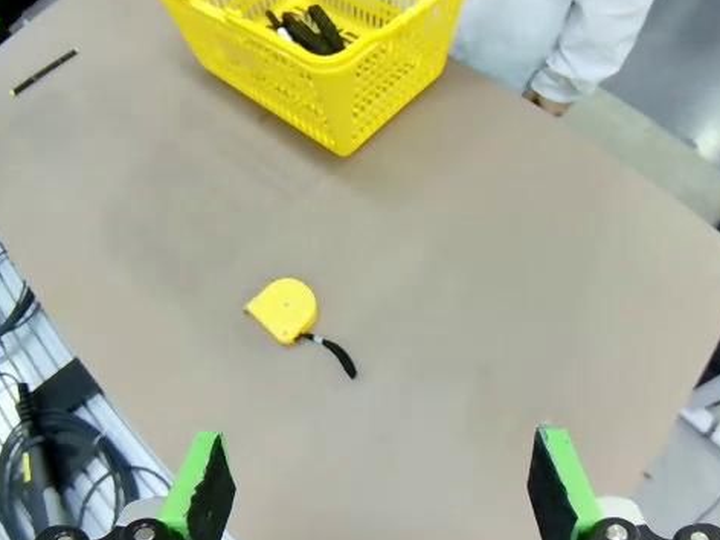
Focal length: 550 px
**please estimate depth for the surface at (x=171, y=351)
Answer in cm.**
55 cm

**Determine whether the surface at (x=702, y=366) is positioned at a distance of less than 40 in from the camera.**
yes

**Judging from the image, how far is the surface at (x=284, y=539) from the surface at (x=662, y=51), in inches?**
91 in

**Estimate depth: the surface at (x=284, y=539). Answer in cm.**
46 cm

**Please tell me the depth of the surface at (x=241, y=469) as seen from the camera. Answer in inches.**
19 in

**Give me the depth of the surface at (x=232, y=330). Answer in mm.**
554 mm

